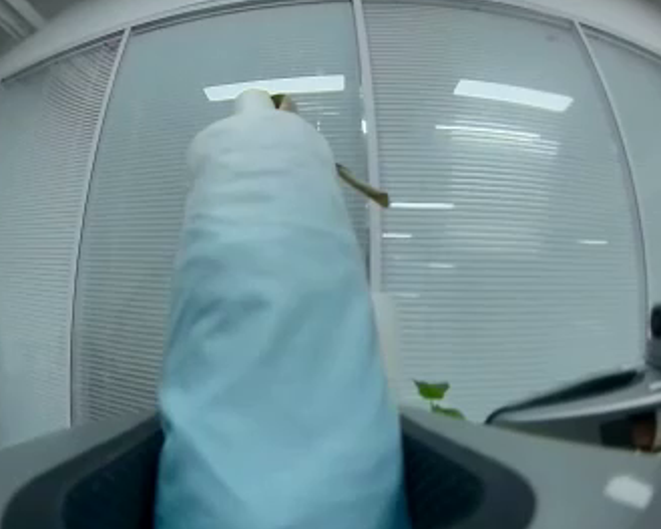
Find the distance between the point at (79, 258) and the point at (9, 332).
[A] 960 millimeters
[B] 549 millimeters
B
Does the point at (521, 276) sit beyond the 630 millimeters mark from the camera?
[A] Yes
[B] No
A
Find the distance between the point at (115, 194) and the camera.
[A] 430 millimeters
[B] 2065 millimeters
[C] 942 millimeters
C
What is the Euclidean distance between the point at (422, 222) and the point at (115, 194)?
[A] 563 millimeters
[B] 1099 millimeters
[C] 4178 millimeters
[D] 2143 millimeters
B
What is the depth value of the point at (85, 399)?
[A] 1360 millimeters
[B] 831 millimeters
B
